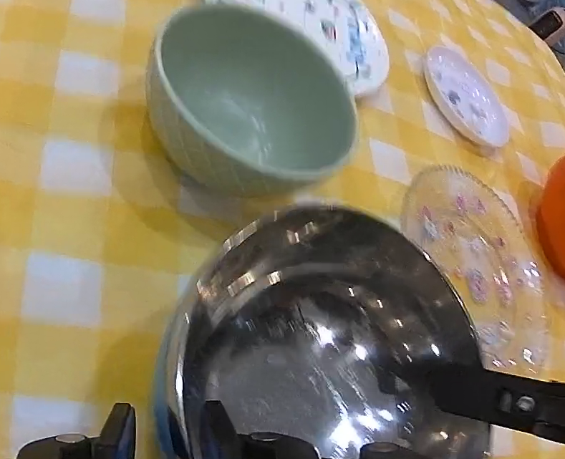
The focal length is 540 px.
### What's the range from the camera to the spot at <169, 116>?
19.9cm

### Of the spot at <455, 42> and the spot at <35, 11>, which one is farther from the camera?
the spot at <455, 42>

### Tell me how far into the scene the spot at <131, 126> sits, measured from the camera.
24.1cm

